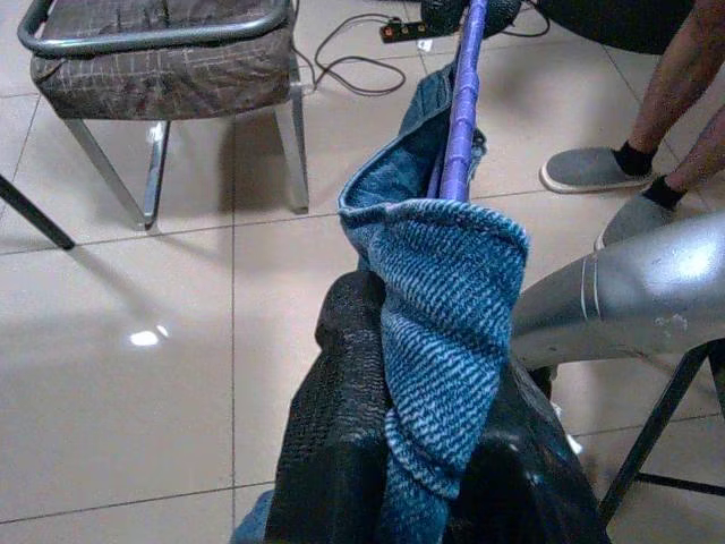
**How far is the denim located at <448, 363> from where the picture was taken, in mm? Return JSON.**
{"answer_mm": 55}

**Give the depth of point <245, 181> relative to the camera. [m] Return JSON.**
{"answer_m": 1.126}

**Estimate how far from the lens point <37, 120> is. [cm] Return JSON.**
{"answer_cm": 121.3}

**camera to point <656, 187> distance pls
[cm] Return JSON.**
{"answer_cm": 107.7}

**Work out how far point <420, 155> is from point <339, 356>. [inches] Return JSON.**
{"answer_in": 2.9}

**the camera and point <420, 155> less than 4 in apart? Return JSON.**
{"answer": false}

